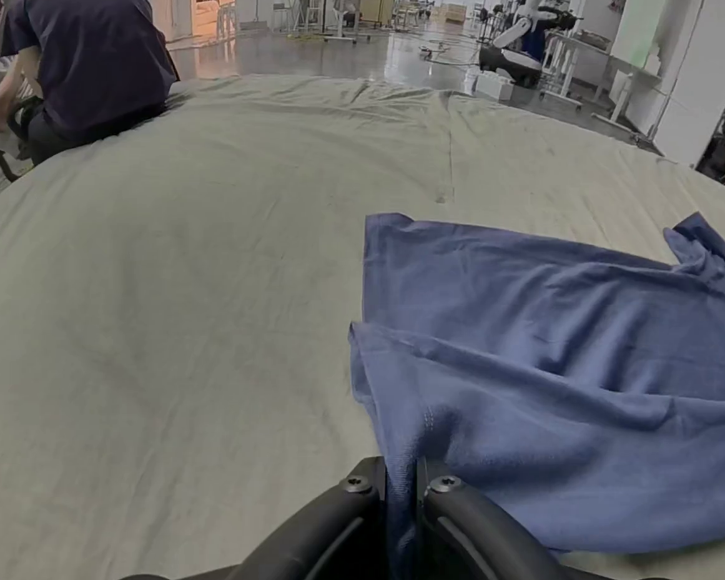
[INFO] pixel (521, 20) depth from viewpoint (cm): 277.7
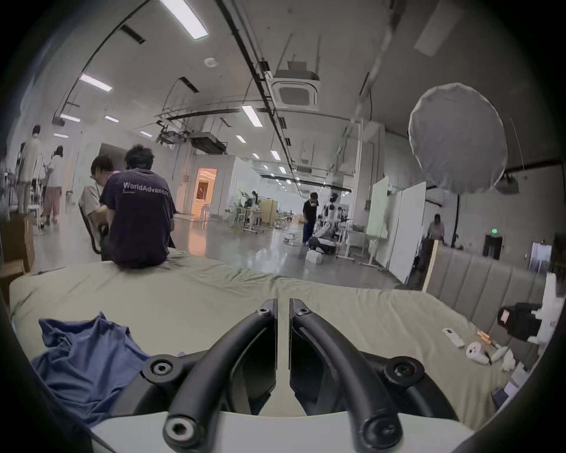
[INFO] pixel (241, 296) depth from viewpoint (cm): 65.1
